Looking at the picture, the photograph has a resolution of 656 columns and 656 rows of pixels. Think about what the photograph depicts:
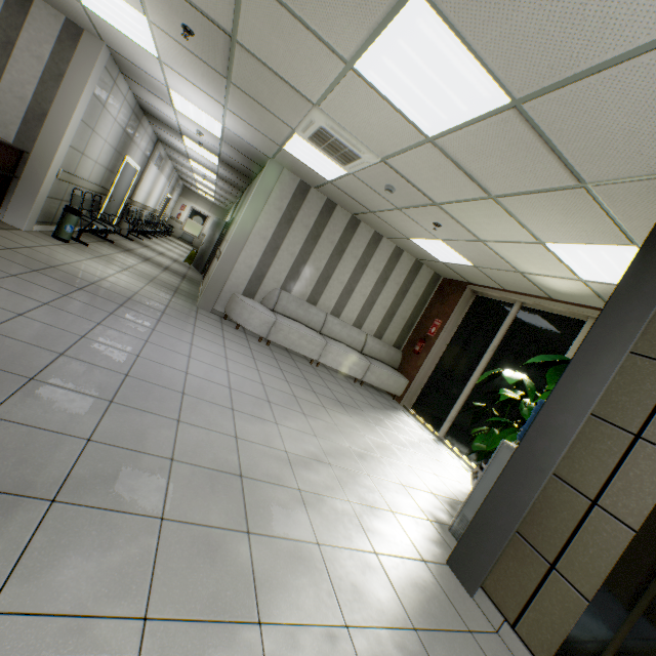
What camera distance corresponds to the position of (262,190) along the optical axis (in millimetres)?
6535

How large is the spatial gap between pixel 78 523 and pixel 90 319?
274cm

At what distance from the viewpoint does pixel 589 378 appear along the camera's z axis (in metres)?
2.38

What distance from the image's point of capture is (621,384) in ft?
7.32

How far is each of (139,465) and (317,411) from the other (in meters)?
2.70

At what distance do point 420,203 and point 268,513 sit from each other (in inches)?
173

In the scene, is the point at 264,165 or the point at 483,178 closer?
the point at 483,178

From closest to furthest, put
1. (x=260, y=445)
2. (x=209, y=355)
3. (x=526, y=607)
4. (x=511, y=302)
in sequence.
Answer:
1. (x=526, y=607)
2. (x=260, y=445)
3. (x=209, y=355)
4. (x=511, y=302)

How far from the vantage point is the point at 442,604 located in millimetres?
2219

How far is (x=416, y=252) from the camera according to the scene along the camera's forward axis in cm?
750

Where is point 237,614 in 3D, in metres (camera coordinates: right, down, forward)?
(-0.41, 1.30, 1.49)

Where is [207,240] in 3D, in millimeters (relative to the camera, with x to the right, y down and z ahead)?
(-4432, -3225, 12070)

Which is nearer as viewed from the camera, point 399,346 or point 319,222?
point 319,222

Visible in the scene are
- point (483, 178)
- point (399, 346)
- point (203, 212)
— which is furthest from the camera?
point (203, 212)

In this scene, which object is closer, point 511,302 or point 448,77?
point 448,77

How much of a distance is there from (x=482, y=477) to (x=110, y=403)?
10.8ft

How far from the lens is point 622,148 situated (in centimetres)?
223

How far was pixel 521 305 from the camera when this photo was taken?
6.45 meters

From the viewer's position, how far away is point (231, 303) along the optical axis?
263 inches

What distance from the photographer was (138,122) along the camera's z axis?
829 cm

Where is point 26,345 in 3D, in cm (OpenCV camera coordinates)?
(-236, 14, 256)

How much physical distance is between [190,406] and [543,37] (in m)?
3.55

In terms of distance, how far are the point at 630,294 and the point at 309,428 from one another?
3.15 meters
